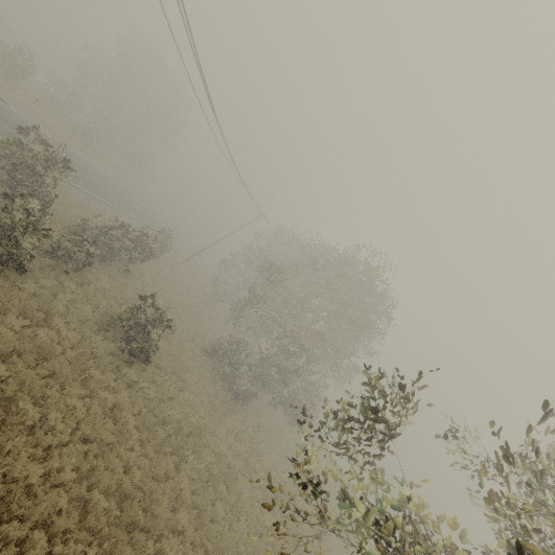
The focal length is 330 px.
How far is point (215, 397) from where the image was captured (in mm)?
21931

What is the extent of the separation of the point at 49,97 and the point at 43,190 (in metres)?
30.6

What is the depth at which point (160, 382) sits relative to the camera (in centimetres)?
1664

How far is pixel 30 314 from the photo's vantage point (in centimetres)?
1183

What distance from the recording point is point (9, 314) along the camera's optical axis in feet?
35.9

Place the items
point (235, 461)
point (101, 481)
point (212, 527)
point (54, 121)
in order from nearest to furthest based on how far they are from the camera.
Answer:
point (101, 481), point (212, 527), point (235, 461), point (54, 121)

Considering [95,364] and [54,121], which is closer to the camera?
[95,364]

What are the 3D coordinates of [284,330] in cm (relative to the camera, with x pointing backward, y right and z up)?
(-2437, 59, -376)

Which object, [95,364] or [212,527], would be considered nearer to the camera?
[212,527]

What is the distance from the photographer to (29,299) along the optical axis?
43.3 ft

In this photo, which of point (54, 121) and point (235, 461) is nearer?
point (235, 461)

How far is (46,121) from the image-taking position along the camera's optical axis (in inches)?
1226

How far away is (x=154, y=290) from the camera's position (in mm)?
25652

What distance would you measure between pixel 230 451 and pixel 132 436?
23.2ft

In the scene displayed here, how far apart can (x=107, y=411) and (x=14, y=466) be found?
3.99m

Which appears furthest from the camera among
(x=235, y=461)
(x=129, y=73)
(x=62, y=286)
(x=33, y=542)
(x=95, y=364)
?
(x=129, y=73)

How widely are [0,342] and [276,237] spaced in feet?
96.6

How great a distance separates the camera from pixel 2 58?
2923 centimetres
